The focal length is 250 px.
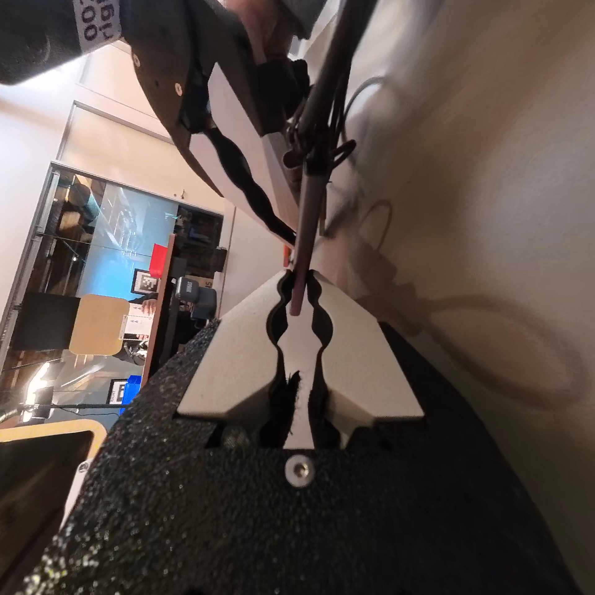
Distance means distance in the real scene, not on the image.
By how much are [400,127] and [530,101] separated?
6.6 centimetres

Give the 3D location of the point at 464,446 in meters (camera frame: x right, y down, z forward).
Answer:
(0.038, 0.034, 0.058)

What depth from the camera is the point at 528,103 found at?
0.290 feet

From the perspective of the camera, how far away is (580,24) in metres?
0.079

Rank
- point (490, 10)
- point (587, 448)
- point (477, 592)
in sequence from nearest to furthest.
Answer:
point (477, 592) → point (587, 448) → point (490, 10)

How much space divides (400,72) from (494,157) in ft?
0.333

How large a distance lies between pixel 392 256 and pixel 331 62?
3.54 inches

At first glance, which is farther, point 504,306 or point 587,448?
point 504,306

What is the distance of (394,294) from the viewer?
4.99 inches

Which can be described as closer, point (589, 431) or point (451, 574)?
point (451, 574)

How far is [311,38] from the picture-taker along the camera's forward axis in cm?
30.5

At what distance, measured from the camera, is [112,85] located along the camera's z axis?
3613 mm

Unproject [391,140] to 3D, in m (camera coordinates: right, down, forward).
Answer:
(0.056, -0.093, 0.148)

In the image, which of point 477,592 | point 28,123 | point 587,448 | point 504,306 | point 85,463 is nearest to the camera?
point 477,592

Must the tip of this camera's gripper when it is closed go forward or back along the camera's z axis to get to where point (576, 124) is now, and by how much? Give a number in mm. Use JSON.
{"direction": "back", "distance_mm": 76}

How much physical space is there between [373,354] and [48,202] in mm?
4592

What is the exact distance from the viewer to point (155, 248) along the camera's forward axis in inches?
73.90

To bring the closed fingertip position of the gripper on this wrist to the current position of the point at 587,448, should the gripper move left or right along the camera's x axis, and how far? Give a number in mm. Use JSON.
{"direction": "right", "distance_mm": 74}

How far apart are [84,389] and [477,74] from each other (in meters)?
4.381

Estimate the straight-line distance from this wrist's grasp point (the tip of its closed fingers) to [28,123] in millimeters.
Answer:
4948

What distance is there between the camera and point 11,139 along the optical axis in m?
3.008

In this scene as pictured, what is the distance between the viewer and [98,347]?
1.431 m

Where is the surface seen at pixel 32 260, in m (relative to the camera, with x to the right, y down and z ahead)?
(-3.218, -0.453, 3.026)

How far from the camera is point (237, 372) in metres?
0.075

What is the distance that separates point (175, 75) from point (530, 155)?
176 millimetres

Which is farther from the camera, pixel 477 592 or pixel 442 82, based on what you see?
pixel 442 82

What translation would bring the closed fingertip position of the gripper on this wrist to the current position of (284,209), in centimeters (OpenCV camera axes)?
(-0.8, -3.9, 0.2)
